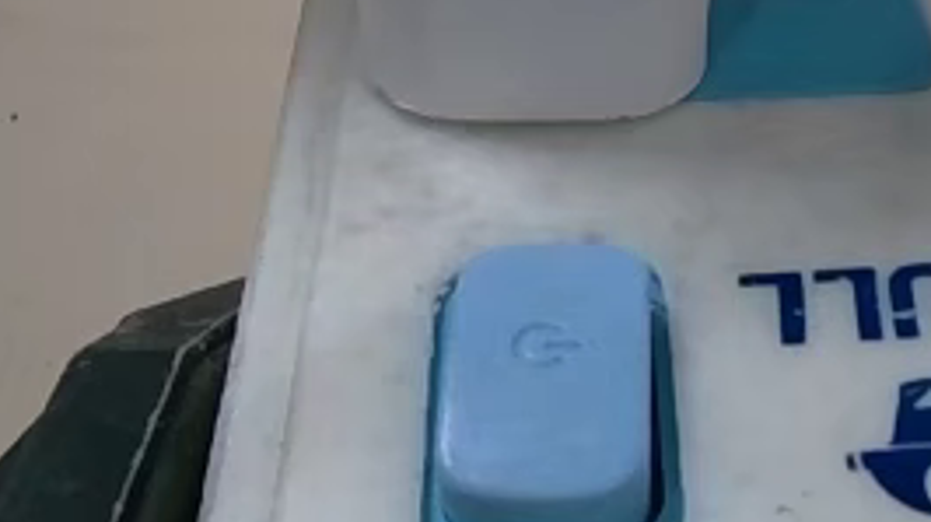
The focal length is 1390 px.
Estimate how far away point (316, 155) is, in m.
0.085
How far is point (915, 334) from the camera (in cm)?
7.4
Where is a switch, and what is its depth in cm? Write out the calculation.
Pixel: (547, 397)
Edge pixels: (435, 397), (652, 397)
Span in pixels = 652 - 435 = 217 px
Actual span ≈ 1.1 cm
Depth = focal length × actual span / span in pixels = 1390 × 1.1 / 217 = 7.0 cm
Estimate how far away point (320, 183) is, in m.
0.083
